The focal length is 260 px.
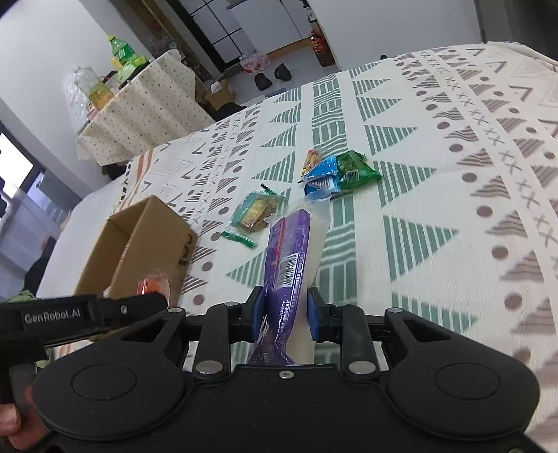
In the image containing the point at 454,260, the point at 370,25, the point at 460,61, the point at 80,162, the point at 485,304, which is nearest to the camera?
the point at 485,304

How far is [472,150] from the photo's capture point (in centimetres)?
23.4

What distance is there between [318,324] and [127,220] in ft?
1.262

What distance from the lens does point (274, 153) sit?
1.362 ft

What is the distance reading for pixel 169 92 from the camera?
79.0cm

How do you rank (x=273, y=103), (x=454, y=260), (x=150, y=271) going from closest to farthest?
1. (x=454, y=260)
2. (x=150, y=271)
3. (x=273, y=103)

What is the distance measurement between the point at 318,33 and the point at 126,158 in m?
1.475

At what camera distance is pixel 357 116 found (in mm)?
364

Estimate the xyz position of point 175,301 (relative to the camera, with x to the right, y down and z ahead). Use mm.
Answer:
(-144, 94, 306)

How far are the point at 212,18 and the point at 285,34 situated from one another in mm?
1069

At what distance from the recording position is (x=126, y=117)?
72.9 centimetres

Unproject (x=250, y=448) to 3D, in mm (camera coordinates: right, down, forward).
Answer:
(-6, 39, 33)

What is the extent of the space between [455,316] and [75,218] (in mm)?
1404

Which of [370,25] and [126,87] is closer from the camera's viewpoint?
[126,87]

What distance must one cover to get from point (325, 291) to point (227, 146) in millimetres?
406

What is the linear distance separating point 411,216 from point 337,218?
80mm

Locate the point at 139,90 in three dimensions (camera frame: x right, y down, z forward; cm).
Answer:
(-50.8, -47.9, 70.0)

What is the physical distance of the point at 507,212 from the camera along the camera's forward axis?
0.180m

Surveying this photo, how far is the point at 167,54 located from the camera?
775mm

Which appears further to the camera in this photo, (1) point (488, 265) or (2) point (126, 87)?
(2) point (126, 87)

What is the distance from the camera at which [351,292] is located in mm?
218

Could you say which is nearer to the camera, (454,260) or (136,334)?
(136,334)

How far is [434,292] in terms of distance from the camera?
183 mm
